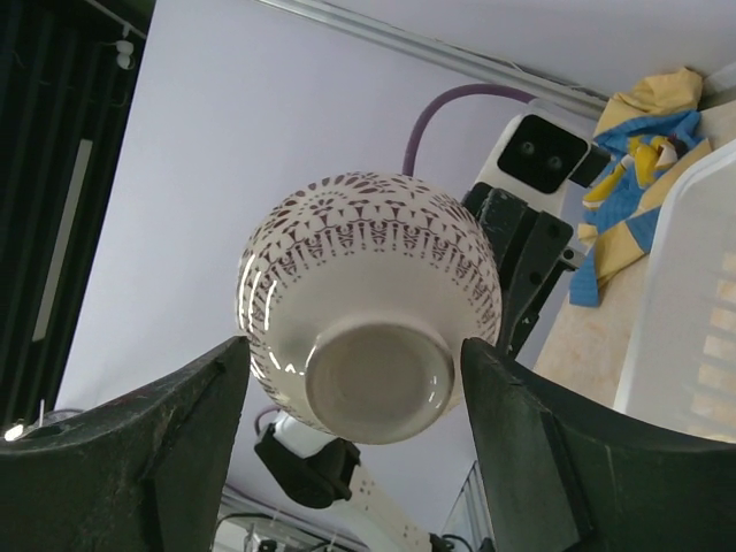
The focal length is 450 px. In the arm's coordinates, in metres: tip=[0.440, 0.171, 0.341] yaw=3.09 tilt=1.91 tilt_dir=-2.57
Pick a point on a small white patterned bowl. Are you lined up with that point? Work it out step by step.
Small white patterned bowl: pixel (369, 276)
Where the gripper would land if lowered vertically: (356, 340)
Offset right in the picture: about 0.020 m
Offset up in the picture: about -0.009 m (as if seen from straight overhead; perspective puts the point's pixel above the landing spot)
Picture right, in the arm's axes = (cos(yaw), sin(yaw)) = (cos(3.09), sin(3.09)) = (-0.999, 0.052)
Picture up, in the arm's axes = (-sin(yaw), cos(yaw)) = (-0.052, -0.999)
Move = offset right * picture right + offset up * picture up = 0.020 * (-0.999, 0.052) + (-0.009) * (-0.052, -0.999) = (-0.020, 0.010) m
New position = tip + move = (0.440, 0.171) + (-0.020, 0.010) = (0.420, 0.181) m
Length of the move = sqrt((-0.020)^2 + 0.010^2) = 0.022 m
Lined up (within 0.02 m)? 0.022 >= 0.02, so no
